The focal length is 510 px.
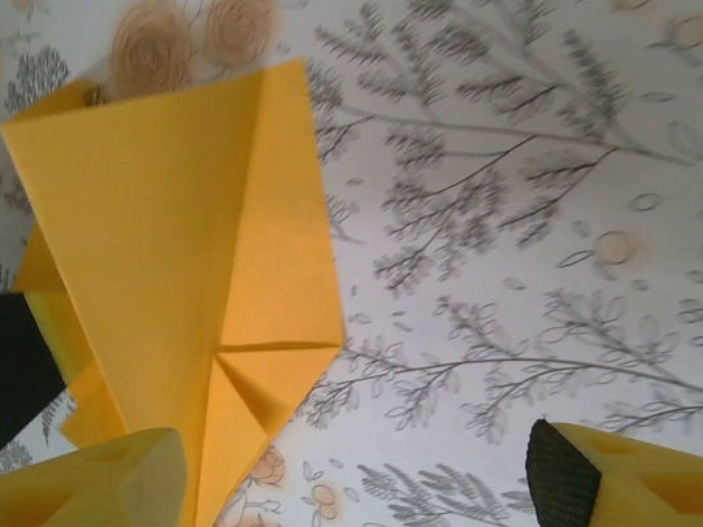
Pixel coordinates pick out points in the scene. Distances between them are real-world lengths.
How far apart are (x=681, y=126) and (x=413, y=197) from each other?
7.2 centimetres

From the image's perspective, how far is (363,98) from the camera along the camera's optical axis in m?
0.158

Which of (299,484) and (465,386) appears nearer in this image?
(465,386)

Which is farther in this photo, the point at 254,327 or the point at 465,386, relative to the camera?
the point at 254,327

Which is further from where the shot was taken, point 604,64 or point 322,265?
point 322,265

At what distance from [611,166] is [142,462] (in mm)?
127

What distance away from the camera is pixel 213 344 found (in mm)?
189

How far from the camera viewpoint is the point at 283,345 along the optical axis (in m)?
0.183

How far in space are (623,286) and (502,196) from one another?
0.132 ft

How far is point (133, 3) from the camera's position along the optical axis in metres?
0.189

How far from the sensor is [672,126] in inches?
4.93

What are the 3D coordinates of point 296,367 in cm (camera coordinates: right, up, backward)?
(-2.0, -3.7, -18.2)

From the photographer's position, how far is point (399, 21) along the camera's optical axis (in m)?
0.149

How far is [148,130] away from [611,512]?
5.40 inches

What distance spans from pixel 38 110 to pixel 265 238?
117 mm

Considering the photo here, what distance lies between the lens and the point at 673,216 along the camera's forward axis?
0.128m

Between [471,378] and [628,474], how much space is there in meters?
0.088

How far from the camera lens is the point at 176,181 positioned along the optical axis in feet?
0.501

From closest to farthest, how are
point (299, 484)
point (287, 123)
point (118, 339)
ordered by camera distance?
point (118, 339), point (287, 123), point (299, 484)

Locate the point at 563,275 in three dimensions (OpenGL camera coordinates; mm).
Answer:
(59, -3, -141)

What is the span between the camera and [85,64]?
20.4 cm

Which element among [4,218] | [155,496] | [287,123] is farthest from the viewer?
[4,218]

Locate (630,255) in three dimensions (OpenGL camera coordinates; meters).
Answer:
(0.074, 0.002, -0.133)
